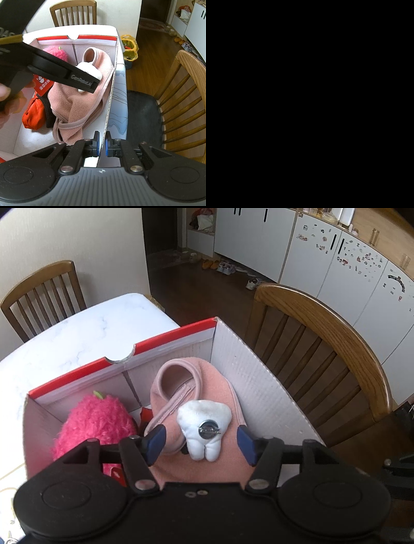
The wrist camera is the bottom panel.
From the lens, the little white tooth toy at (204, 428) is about 6 in away.
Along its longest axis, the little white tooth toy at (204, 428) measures 2 in.
